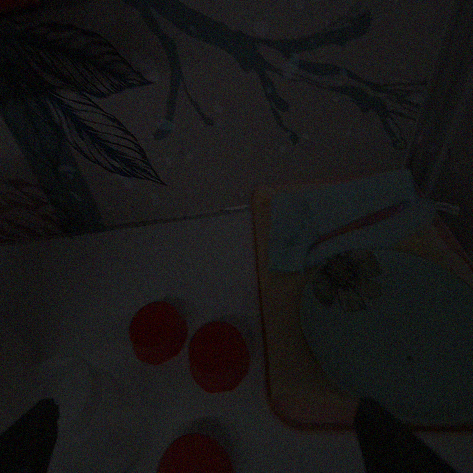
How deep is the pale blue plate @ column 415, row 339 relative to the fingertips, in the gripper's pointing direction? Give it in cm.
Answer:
About 18.5 centimeters.
